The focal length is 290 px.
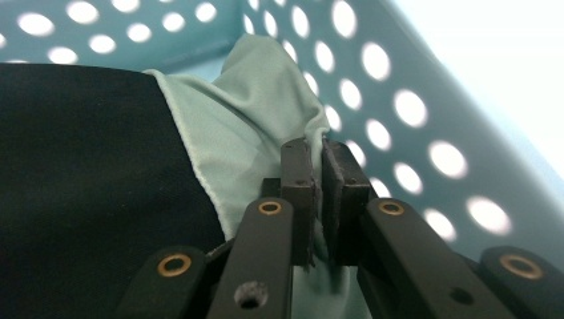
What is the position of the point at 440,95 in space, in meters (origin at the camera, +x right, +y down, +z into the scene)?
(0.036, -0.015, 0.065)

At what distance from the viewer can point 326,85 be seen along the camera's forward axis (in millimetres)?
102

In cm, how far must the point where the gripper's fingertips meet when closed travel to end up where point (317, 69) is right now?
3.5

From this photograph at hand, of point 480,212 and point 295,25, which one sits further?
point 295,25

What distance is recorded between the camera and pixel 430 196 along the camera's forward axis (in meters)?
0.07

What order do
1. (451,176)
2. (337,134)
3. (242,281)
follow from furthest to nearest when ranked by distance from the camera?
(337,134), (451,176), (242,281)

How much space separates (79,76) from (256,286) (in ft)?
0.34

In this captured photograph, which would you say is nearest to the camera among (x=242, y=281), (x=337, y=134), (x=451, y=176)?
(x=242, y=281)

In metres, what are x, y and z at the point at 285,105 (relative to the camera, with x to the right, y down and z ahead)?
(0.001, -0.019, 0.104)

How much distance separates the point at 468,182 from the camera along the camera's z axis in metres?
0.07

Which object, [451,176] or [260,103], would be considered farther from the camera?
[260,103]

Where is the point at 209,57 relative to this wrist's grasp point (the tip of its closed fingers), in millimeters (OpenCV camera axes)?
(-46, -53, 34)

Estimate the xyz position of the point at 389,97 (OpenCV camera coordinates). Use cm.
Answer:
(2.9, -1.7, 7.9)

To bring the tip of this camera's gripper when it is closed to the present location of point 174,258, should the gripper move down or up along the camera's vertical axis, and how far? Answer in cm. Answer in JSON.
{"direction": "down", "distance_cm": 1.8}

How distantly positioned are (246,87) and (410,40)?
0.197 feet

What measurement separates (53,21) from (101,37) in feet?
0.05

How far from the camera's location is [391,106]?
79 mm

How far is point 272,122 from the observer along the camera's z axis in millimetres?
105

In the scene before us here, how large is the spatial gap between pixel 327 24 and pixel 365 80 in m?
0.02

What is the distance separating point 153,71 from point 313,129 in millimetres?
78

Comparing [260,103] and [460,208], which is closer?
[460,208]

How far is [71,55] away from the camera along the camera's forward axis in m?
0.11

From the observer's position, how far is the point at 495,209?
6.4 cm

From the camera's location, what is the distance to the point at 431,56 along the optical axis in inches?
2.50

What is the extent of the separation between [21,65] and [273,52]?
0.286ft

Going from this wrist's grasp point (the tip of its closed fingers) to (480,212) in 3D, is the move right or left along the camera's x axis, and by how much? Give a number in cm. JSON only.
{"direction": "right", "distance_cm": 3.7}

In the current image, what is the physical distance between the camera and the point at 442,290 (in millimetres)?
49
